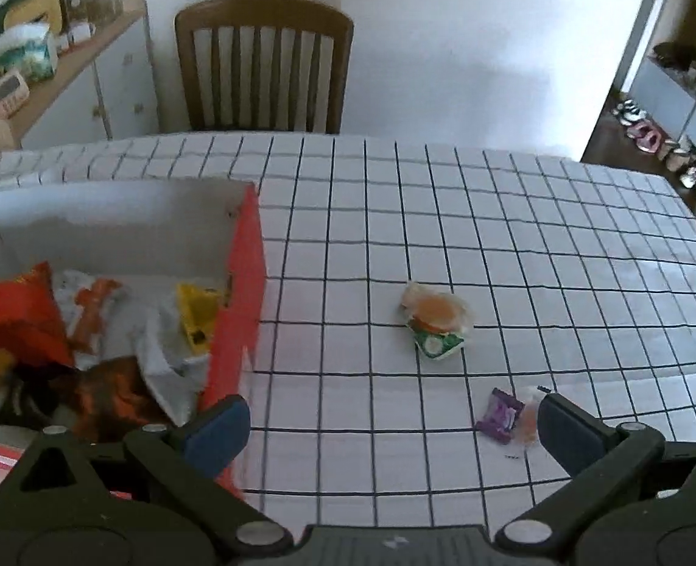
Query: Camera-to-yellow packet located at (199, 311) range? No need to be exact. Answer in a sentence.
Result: From the viewpoint of this photo, the yellow packet located at (199, 311) is 320 millimetres away.
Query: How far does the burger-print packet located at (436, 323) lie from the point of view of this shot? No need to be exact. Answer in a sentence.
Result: The distance between the lens and the burger-print packet located at (436, 323) is 330 millimetres.
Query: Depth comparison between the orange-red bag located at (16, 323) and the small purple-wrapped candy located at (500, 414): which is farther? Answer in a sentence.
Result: Of the orange-red bag located at (16, 323) and the small purple-wrapped candy located at (500, 414), the more remote from the camera is the small purple-wrapped candy.
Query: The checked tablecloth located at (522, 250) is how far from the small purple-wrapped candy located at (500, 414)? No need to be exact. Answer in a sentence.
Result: In the real scene, the small purple-wrapped candy located at (500, 414) and the checked tablecloth located at (522, 250) are separated by 188 millimetres, point to point.
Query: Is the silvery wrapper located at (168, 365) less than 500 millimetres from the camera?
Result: yes
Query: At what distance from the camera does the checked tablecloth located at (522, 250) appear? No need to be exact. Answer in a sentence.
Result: Looking through the camera, the checked tablecloth located at (522, 250) is about 430 millimetres away.
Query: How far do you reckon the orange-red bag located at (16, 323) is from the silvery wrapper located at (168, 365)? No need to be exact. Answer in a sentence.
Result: The distance from the orange-red bag located at (16, 323) to the silvery wrapper located at (168, 365) is 121 millimetres.
